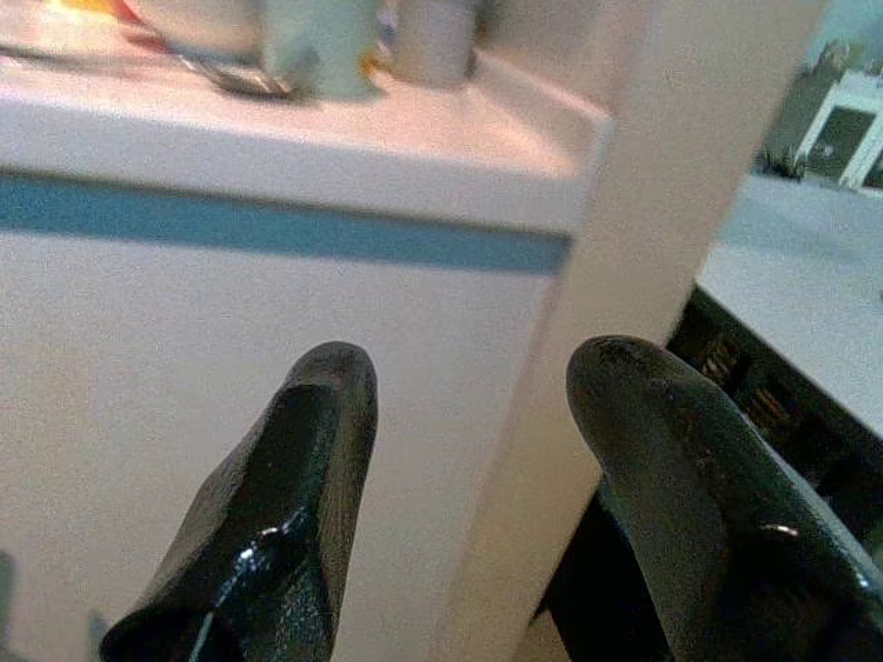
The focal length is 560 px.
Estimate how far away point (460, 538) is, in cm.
52.7
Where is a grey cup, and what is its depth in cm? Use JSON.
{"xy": [429, 37], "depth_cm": 54.4}
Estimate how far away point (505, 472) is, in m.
0.470
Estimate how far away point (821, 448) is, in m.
0.361
